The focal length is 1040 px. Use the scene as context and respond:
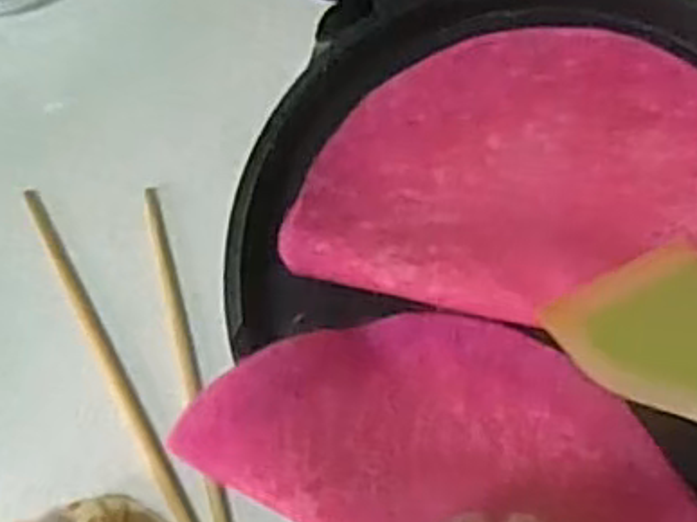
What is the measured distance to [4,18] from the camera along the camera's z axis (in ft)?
1.91

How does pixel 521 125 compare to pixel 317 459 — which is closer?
pixel 317 459

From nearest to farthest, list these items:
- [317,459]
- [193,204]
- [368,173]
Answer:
[317,459] < [368,173] < [193,204]

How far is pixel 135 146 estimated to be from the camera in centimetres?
56.6

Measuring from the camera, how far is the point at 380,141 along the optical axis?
50.9 cm

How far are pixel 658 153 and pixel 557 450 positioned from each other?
14.8 cm

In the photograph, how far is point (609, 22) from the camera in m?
0.52

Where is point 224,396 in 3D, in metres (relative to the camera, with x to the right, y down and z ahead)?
(-0.054, 0.060, 0.454)

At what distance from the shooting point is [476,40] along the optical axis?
0.53 m

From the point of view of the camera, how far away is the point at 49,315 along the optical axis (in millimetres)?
548

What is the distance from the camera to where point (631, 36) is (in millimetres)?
514

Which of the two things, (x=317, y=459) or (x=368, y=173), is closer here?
(x=317, y=459)

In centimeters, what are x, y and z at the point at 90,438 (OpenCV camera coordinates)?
(-13.2, 9.1, 53.0)

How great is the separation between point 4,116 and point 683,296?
36.5 cm

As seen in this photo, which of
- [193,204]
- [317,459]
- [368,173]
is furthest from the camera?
[193,204]

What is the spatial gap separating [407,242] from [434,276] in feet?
0.07

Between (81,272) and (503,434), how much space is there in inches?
9.35

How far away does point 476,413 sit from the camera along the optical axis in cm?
47.1

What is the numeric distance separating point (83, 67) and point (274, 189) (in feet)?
0.49

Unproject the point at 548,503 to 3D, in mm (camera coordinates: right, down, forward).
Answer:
(88, 107, 449)

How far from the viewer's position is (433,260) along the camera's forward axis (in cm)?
48.0

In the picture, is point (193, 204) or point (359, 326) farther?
point (193, 204)

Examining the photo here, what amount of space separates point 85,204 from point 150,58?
3.38 inches
